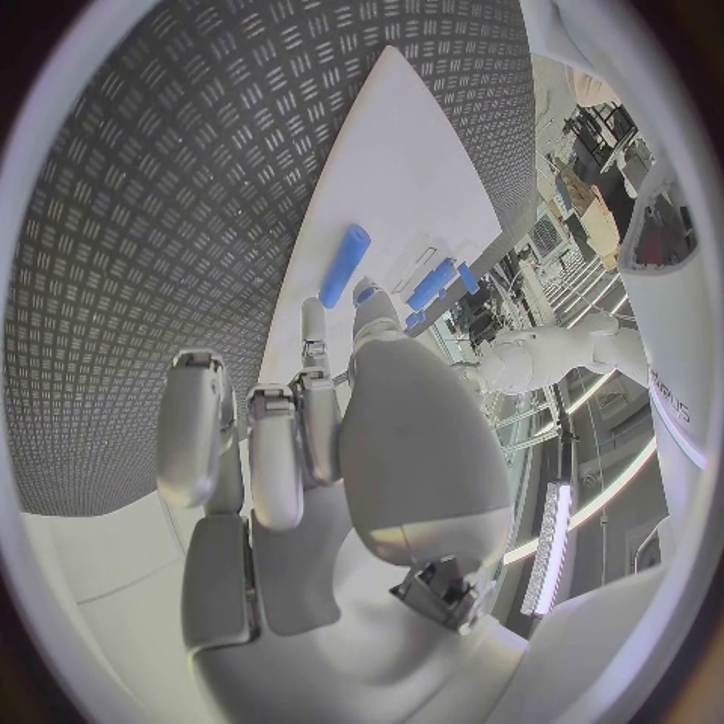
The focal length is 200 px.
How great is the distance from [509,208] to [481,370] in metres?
0.264

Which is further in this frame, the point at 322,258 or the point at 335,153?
the point at 322,258

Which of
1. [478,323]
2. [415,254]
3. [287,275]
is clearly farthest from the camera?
[478,323]

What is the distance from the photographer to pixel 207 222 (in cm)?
6.3

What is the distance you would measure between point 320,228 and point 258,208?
1.44 inches

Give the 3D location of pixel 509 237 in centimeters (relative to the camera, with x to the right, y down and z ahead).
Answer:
(35.8, -23.0, 35.9)

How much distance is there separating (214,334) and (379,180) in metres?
0.126

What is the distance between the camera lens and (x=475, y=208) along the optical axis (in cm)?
17.2

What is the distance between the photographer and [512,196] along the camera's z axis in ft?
0.625

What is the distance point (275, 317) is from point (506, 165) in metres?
0.241

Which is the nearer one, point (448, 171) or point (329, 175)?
point (329, 175)

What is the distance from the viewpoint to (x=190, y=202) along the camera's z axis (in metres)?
0.052

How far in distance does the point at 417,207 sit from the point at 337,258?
0.070m

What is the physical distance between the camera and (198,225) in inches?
2.39

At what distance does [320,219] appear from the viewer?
0.317 feet

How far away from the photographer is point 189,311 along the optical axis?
0.089 m

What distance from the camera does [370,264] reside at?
15.8 cm

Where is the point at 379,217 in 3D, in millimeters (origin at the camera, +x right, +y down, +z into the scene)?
(16, -74, 119)

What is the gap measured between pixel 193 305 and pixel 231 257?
0.105ft

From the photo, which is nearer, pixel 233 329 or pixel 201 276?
pixel 201 276

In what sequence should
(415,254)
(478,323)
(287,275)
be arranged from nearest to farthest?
1. (287,275)
2. (415,254)
3. (478,323)

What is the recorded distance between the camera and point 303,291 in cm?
13.9

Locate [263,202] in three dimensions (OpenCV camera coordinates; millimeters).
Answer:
(-40, -55, 73)
